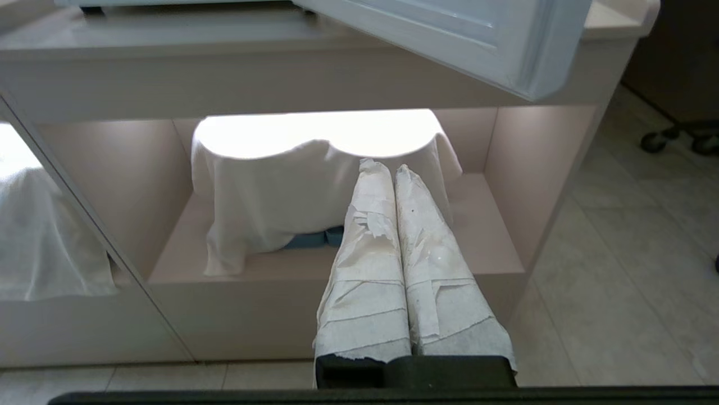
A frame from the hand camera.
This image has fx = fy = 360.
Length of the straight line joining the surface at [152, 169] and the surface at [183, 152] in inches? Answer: Roughly 6.1 inches
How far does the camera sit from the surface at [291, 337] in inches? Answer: Roughly 37.1 inches
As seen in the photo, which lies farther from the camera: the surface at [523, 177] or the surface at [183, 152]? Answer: The surface at [183, 152]
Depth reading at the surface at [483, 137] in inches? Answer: Roughly 37.8 inches
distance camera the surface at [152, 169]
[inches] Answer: Roughly 32.0 inches
